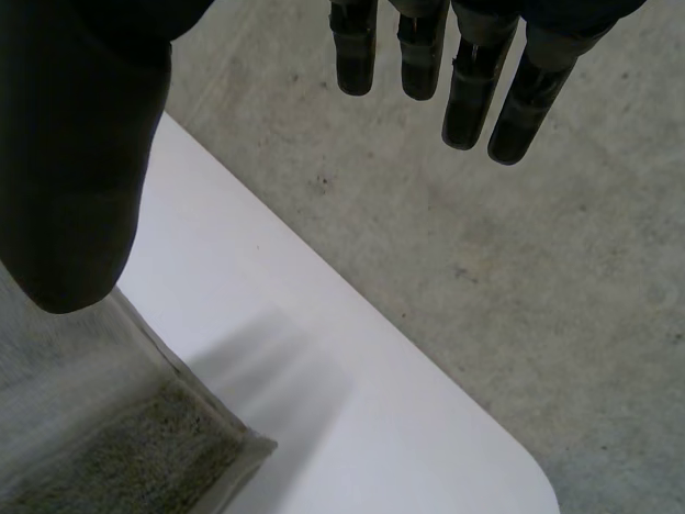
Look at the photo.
farther item, the surface at 184,216 vs the surface at 319,440: The surface at 184,216
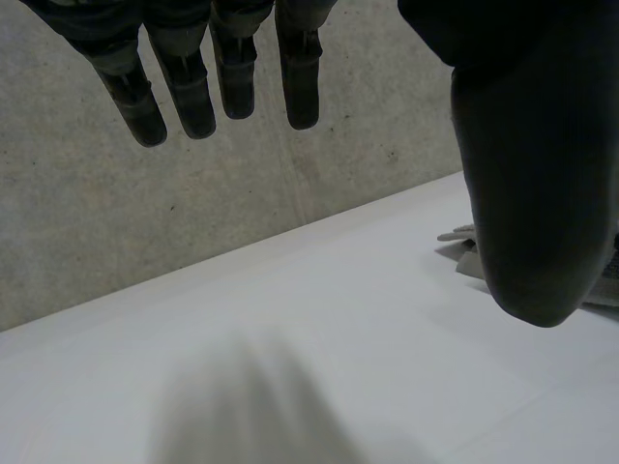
farther item, the surface at 368,159 vs the surface at 250,335: The surface at 368,159
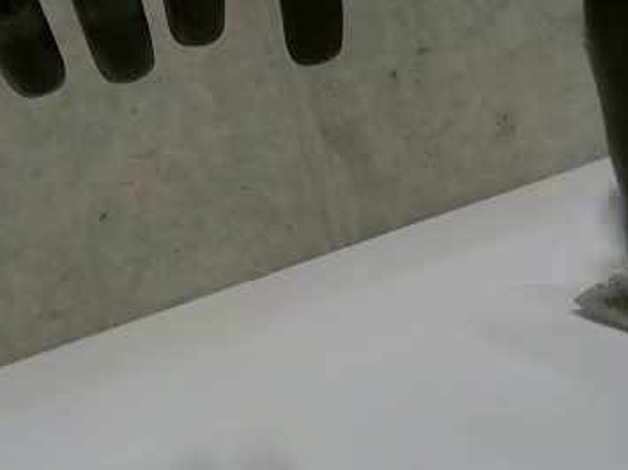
farther item, the surface at 76,401 vs the surface at 124,269: The surface at 124,269
